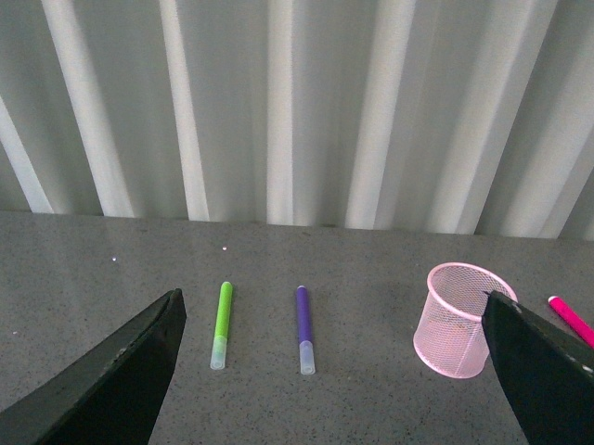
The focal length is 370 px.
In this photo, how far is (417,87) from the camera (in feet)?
1.818

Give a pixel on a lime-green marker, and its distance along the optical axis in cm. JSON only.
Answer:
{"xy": [221, 324], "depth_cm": 44.7}

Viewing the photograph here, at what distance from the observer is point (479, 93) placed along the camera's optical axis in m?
0.562

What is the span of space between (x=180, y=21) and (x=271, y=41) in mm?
123

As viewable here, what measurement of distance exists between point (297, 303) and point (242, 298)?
7.6 cm

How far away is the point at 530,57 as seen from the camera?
522mm

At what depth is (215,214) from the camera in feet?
2.192

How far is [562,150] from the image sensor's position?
0.587 meters

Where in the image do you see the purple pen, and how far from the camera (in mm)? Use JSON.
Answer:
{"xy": [303, 328], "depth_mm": 451}

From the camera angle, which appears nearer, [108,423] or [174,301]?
[108,423]

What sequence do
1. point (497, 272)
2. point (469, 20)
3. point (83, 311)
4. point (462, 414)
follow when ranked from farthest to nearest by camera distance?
point (497, 272)
point (469, 20)
point (83, 311)
point (462, 414)

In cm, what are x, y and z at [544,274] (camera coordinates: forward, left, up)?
(58.5, -39.5, -7.5)

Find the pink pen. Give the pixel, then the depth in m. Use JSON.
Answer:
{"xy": [573, 320], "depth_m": 0.481}

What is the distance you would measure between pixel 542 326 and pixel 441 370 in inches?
14.65

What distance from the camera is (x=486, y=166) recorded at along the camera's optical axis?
61.0cm

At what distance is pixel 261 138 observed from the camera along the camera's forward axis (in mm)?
625

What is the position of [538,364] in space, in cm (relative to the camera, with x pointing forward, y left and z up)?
(7.9, -5.2, -3.0)

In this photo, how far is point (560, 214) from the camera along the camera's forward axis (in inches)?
26.01

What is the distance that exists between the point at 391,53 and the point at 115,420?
1.803ft

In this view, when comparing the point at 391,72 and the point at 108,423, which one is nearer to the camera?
the point at 108,423
